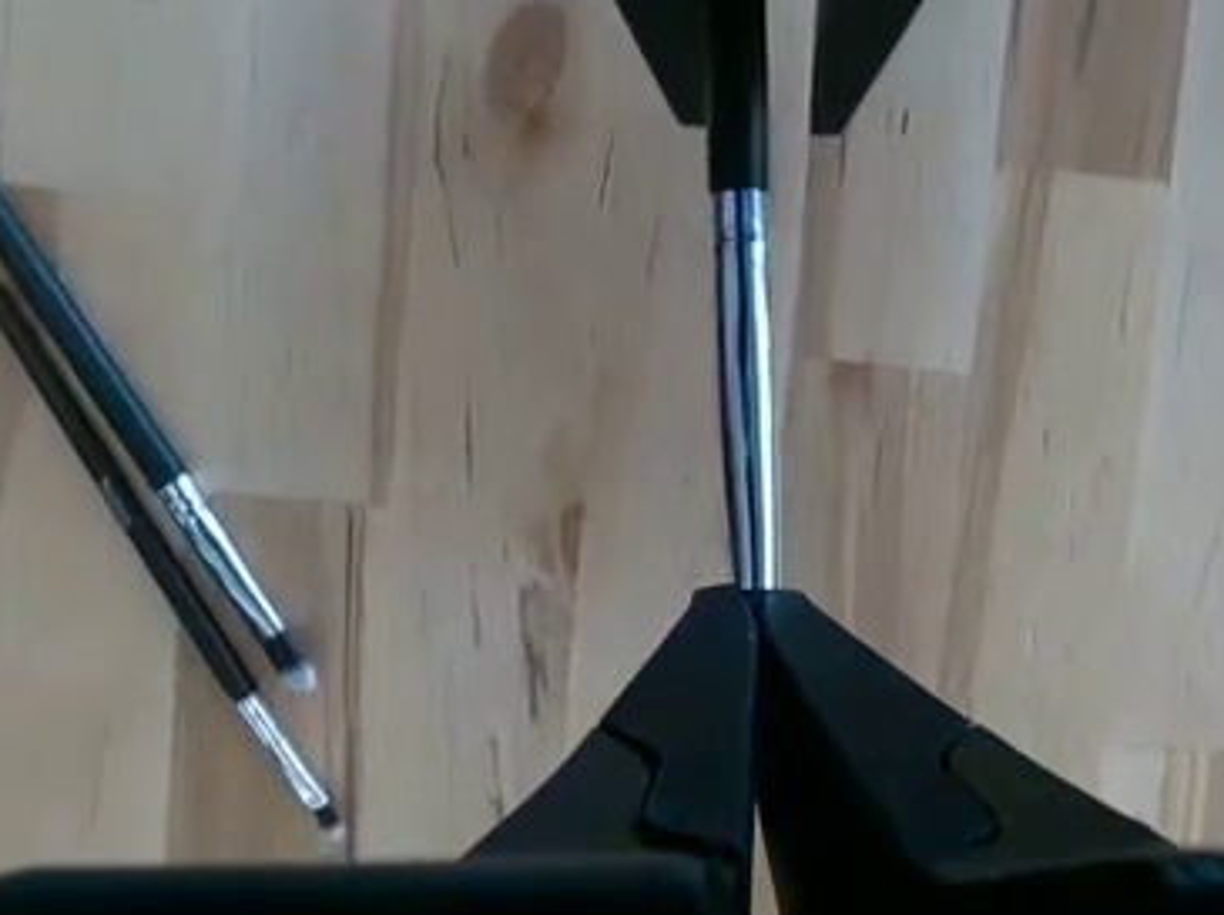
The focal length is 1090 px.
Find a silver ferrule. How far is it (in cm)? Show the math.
Pixel: (182, 494)
Edges: (174, 484), (270, 638)
Size in pixels = √((270 − 174)² + (638 − 484)²) = 181 px
Real size ≈ 4.0 cm
Distance = focal length × real size / size in pixels = 1090 × 4.0 / 181 = 24.1 cm
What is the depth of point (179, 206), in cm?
23.7
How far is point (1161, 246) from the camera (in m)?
0.26
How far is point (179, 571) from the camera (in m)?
0.24
